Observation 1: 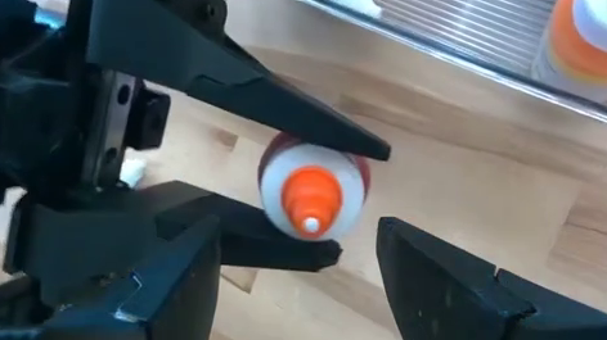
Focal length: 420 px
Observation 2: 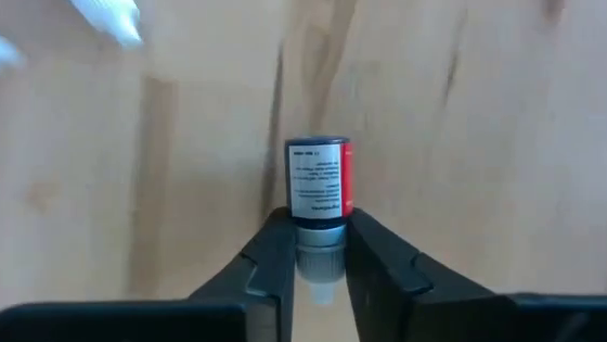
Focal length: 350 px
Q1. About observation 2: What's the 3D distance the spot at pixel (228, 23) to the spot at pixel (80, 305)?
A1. ~3.9 inches

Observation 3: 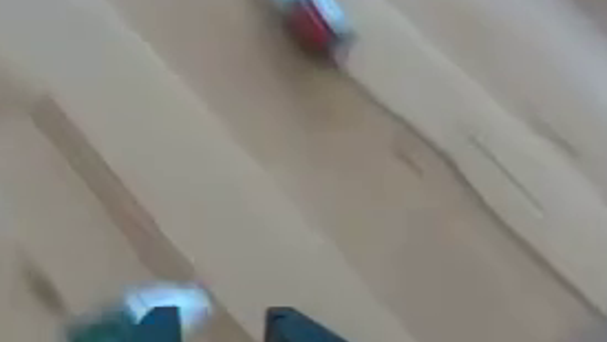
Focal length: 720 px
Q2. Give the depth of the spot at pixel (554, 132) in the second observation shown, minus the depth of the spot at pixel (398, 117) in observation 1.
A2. -4.0 inches

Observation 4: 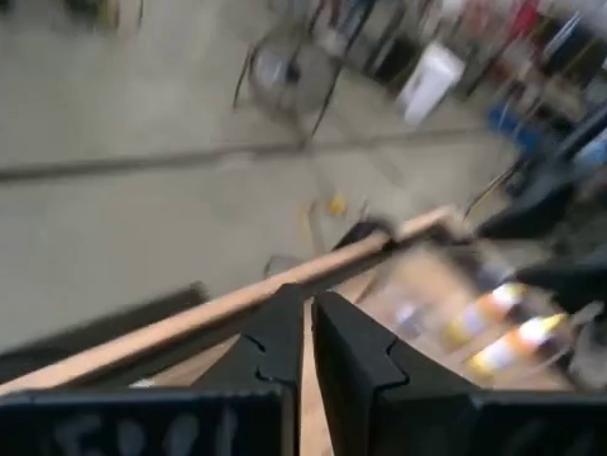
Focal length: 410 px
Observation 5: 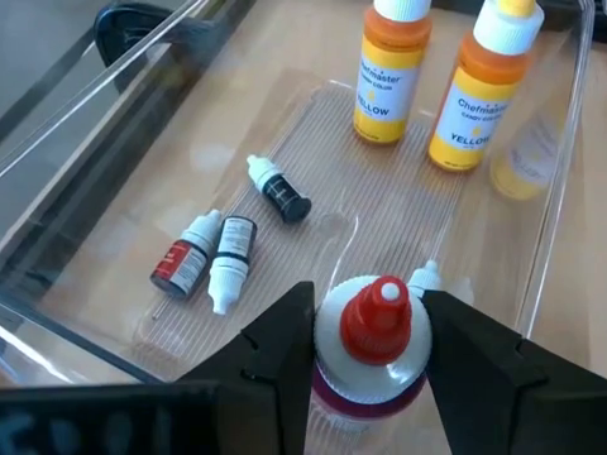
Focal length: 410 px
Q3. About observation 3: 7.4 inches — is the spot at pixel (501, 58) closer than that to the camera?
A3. no

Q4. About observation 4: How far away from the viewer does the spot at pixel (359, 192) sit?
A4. ~102.6 inches

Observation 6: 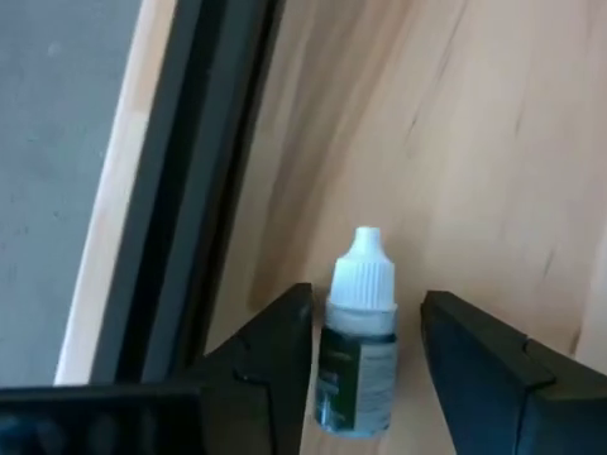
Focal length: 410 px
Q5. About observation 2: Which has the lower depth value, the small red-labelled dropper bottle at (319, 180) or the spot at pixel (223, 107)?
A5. the small red-labelled dropper bottle at (319, 180)

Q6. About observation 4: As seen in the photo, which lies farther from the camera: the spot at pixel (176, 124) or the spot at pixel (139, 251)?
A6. the spot at pixel (176, 124)

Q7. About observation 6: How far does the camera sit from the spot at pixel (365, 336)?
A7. ~3.5 inches

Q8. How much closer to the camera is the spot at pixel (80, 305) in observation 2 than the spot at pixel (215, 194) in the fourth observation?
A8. 72.4 inches

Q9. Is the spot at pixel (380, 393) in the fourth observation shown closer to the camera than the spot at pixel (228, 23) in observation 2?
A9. yes

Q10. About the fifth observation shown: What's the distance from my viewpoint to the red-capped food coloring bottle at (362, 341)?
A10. ~3.3 inches

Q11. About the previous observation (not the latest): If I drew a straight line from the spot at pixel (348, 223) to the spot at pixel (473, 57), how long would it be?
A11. ~4.0 inches

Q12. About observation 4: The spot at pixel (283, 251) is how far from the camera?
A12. ~71.9 inches

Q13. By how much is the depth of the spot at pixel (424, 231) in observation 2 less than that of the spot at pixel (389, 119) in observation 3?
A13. 6.7 inches

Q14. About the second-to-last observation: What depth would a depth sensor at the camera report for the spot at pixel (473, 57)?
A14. ~7.4 inches

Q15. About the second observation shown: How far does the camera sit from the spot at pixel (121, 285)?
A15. ~4.7 inches

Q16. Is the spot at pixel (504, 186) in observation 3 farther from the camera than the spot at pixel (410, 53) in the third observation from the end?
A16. no

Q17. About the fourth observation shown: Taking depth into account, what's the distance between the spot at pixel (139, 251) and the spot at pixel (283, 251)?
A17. ~25.2 inches

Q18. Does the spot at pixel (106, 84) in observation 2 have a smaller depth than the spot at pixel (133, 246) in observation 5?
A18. yes

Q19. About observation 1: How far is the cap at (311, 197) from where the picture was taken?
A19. ~4.1 inches

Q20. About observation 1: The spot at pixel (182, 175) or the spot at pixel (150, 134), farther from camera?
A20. the spot at pixel (182, 175)

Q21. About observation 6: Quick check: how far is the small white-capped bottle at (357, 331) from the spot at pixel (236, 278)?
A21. ~1.5 inches

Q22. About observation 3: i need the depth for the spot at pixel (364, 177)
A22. ~11.0 inches

